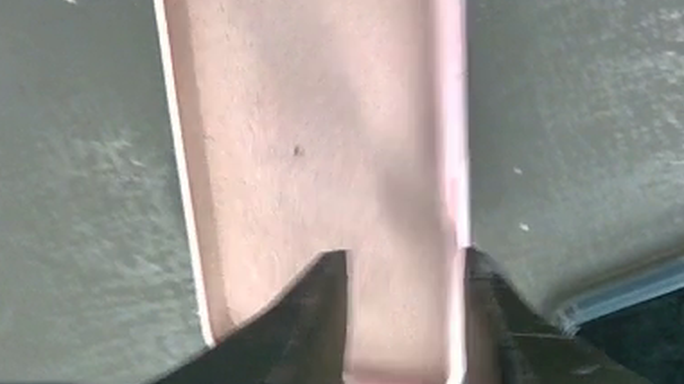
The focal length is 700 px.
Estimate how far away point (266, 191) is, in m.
0.186
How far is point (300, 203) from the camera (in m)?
0.186
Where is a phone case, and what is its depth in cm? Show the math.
Position in the image: (315, 51)
Endpoints: (168, 84), (464, 74)
Size in pixels = sqrt((464 - 168)**2 + (84 - 74)**2) = 296 px
Real size ~ 7.6 cm
Depth = focal length * real size / size in pixels = 700 * 7.6 / 296 = 18.0 cm
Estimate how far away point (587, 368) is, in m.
0.085
